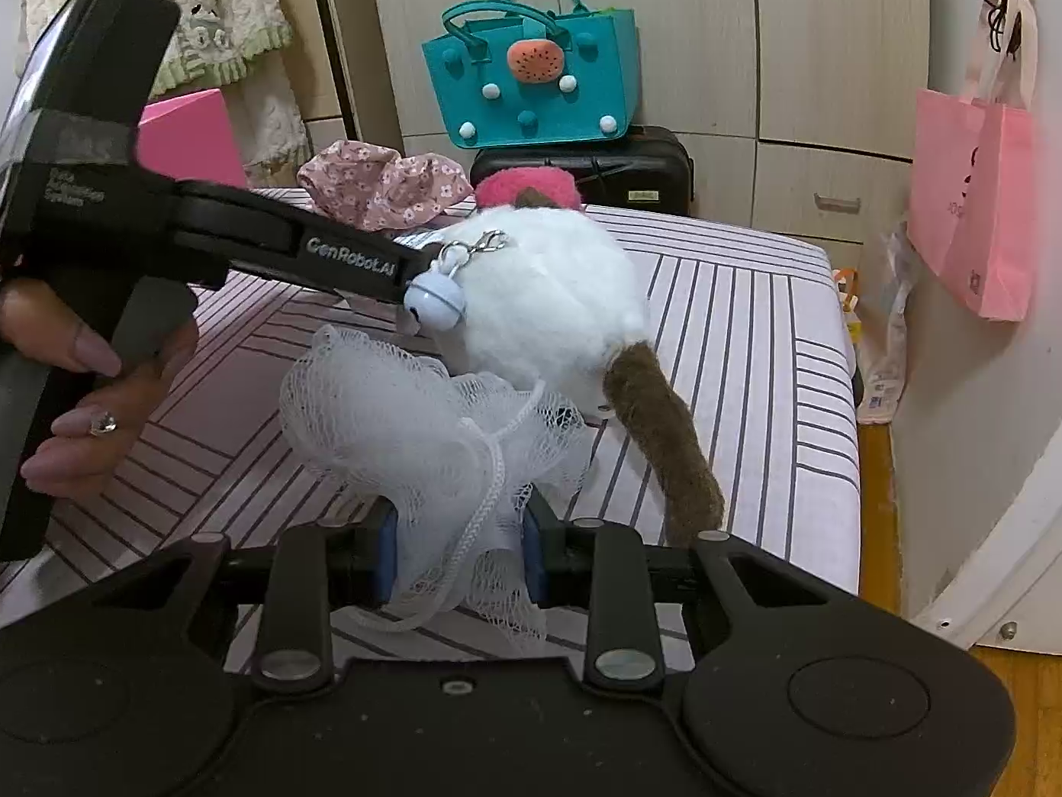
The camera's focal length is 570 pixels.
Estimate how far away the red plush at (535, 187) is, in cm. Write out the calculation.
True size ≈ 5.2 cm
Opposite edges: (477, 186), (576, 188)
Size in the image = √((576 − 477)² + (188 − 186)²) = 99 px
Depth = focal length × true size / size in the image = 570 × 5.2 / 99 = 29.9 cm
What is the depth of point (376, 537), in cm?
10.4
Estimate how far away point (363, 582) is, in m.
0.096
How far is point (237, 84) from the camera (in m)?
1.100
